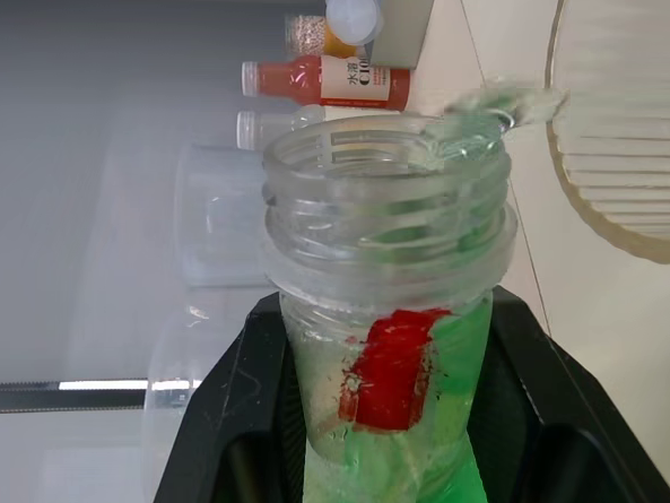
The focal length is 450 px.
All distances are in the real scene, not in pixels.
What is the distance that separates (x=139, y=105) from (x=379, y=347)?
92.2 centimetres

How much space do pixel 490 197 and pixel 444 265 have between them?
0.46 inches

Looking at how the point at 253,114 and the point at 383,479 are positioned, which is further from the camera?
the point at 253,114

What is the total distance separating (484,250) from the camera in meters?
0.061

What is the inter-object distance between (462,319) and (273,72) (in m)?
0.506

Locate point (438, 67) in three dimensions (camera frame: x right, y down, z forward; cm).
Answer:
(9.7, -17.3, 41.4)

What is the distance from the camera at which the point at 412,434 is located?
6.6 cm

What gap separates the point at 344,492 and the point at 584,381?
41 millimetres

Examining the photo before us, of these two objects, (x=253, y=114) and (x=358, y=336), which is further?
(x=253, y=114)

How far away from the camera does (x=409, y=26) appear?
44.0cm

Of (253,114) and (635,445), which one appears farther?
(253,114)

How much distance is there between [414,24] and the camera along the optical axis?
440 millimetres

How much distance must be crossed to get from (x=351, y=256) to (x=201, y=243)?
16.30 inches

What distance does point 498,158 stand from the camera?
60mm

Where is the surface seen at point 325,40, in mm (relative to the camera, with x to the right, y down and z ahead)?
(-11, -265, 552)

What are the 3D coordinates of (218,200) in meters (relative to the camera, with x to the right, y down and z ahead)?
(-0.122, -0.053, 0.464)

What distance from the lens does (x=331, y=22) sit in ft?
1.431

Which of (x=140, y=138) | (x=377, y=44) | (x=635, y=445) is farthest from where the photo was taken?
(x=140, y=138)

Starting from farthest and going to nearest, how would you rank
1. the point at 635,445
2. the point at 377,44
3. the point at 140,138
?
the point at 140,138, the point at 377,44, the point at 635,445

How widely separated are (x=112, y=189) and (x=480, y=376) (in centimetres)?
86.4

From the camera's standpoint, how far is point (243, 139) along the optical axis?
462 millimetres

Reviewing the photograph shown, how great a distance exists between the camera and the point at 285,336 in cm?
6.9

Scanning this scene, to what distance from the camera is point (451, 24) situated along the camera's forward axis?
384 millimetres
